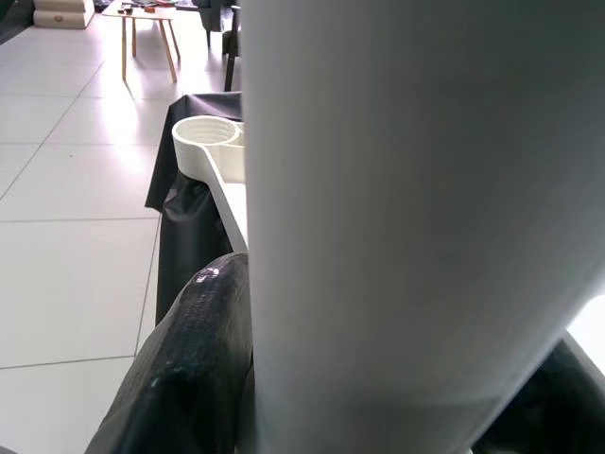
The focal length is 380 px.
(1) What depth does the camera see pixel (x=504, y=276) at in cm?
Solution: 5.6
(2) What's the camera depth reading for pixel (x=301, y=423) in cm?
Solution: 6.1
(3) What's the distance to pixel (x=393, y=227) from the camera position in cm?
Solution: 5.4
